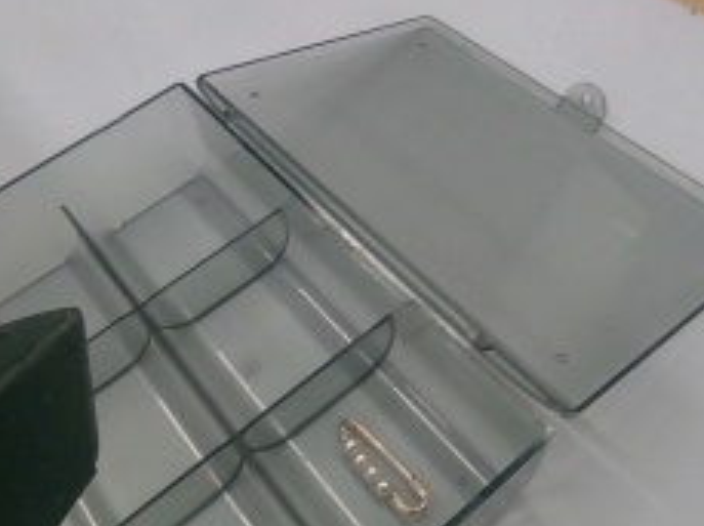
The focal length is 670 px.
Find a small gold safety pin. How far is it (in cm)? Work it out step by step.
Pixel: (355, 432)
Edges: (338, 427), (422, 512)
Apparent size = sqrt((422 - 338)^2 + (512 - 427)^2) = 120 px
True size ≈ 3.7 cm
Depth = focal length * true size / apparent size = 670 * 3.7 / 120 = 20.7 cm
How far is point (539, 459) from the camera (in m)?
0.194
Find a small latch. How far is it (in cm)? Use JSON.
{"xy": [579, 106], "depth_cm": 28.0}
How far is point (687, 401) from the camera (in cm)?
20.9
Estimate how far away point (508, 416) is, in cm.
21.3
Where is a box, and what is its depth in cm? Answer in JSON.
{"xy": [373, 256], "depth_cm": 19.7}
